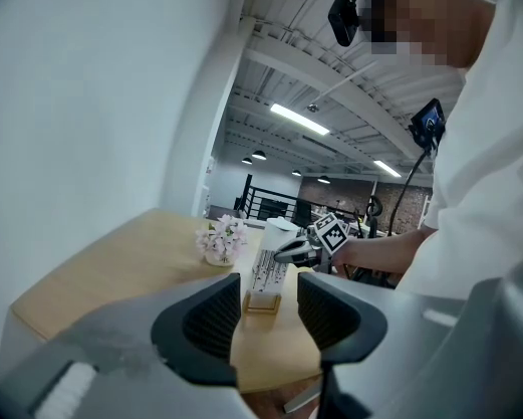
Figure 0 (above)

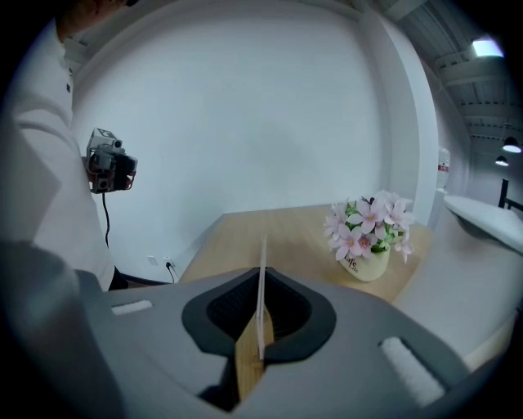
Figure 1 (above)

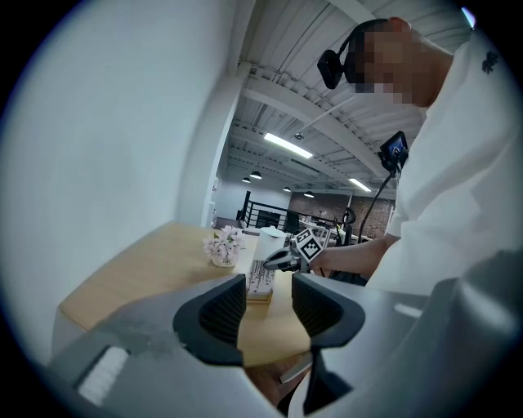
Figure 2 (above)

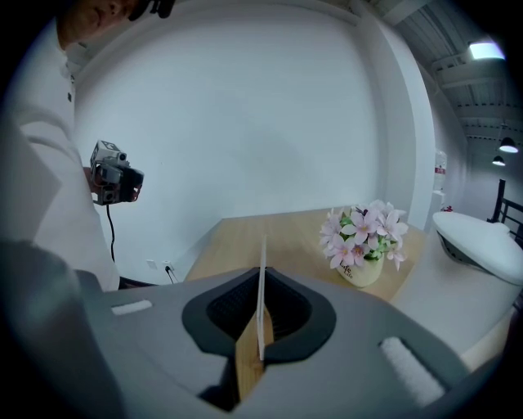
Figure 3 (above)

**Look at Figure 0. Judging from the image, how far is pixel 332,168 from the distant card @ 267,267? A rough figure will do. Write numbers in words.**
four hundred thirty-nine centimetres

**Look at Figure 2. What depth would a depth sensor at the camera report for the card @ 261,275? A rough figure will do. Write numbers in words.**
forty-one centimetres

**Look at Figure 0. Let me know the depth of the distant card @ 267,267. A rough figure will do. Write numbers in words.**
forty-two centimetres

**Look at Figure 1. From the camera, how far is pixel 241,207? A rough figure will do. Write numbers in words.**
sixty-nine centimetres

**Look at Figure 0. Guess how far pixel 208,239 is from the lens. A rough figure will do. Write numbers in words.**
fifty-one centimetres

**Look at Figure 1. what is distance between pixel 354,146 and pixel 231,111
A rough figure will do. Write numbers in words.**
seventy-four centimetres

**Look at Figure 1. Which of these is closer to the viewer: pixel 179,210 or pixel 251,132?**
pixel 251,132

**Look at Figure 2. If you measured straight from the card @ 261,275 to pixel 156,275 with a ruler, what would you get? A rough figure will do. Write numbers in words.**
thirty-nine centimetres

